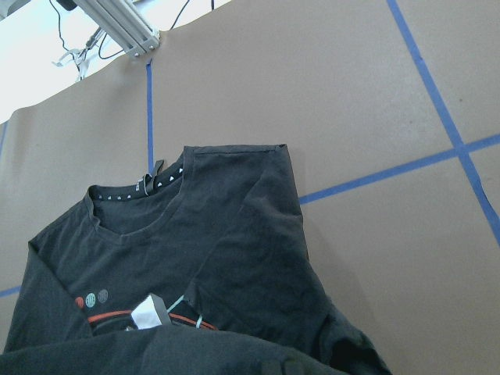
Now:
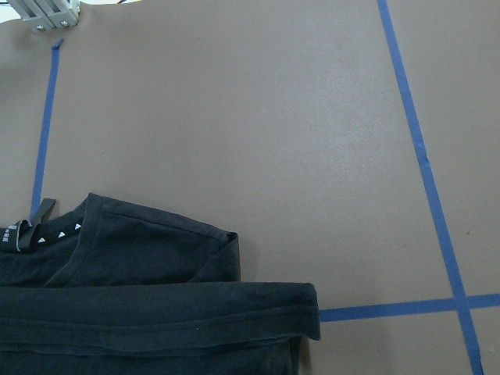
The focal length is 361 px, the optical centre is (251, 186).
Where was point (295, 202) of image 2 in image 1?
[324, 115]
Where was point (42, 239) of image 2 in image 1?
[160, 183]
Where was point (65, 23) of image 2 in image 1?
[151, 47]
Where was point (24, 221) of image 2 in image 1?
[147, 175]
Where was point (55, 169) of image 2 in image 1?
[161, 140]
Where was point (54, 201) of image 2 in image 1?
[163, 161]
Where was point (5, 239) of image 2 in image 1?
[137, 189]
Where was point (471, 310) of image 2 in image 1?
[470, 153]
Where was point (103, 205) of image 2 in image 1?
[194, 150]
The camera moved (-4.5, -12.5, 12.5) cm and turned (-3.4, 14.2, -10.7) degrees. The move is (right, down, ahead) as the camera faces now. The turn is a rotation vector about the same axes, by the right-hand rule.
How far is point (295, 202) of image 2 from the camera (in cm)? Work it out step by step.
In image 1: (324, 115)
Lens distortion: small
With the camera's turn undone = (324, 115) rotated by (3.4, -14.2, 10.7) degrees = (248, 101)
Disparity in y = 101 - 202 = -101 px
Pixels from centre = 101 - 186 = -85 px
Depth = (focal length · move down - pixels from centre · move ahead) / disparity = (361 · (-12.5) - (-85) · 12.5) / (-101) = (-4512.5 - (-1062.5)) / (-101) = -3450 / (-101) = 34.2 cm
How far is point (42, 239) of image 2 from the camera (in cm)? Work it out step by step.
In image 1: (160, 183)
Lens distortion: small
With the camera's turn undone = (160, 183) rotated by (3.4, -14.2, 10.7) degrees = (61, 133)
Disparity in y = 133 - 239 = -106 px
Pixels from centre = 133 - 186 = -53 px
Depth = (focal length · move down - pixels from centre · move ahead) / disparity = (361 · (-12.5) - (-53) · 12.5) / (-106) = (-4512.5 - (-662.5)) / (-106) = -3850 / (-106) = 36.3 cm
